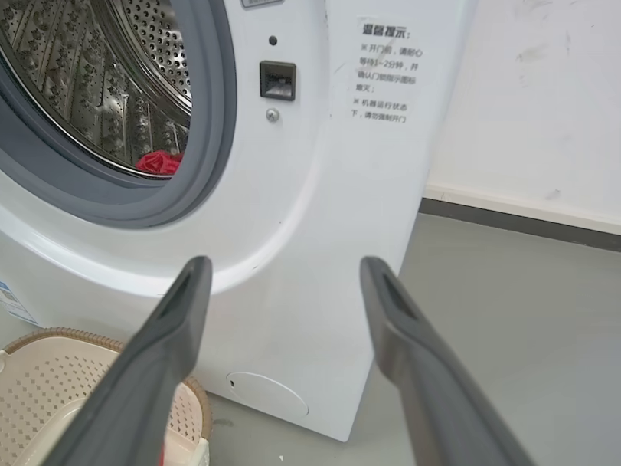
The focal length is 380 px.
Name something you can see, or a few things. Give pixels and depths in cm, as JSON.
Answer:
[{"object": "dark skirting", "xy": [576, 234], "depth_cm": 87.0}]

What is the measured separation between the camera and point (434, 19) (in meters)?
0.178

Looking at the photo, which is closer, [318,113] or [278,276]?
[318,113]

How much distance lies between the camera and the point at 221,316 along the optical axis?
1.281ft

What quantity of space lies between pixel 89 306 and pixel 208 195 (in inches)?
11.65

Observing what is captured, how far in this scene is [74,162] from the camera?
1.444 feet

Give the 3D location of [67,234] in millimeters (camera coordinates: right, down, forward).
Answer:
(-288, 2, 421)

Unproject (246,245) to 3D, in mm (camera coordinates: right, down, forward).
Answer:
(-59, 11, 337)

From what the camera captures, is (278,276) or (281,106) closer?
(281,106)

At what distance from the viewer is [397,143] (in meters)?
0.220

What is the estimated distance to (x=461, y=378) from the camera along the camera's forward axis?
72 mm

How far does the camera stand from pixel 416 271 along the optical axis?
2.642 feet

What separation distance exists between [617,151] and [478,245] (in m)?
0.306

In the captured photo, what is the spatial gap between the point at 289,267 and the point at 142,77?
0.604 m

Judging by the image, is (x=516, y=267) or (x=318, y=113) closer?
(x=318, y=113)

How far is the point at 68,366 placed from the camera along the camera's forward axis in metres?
0.501

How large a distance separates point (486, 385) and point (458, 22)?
589mm

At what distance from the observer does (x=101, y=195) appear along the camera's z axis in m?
0.393
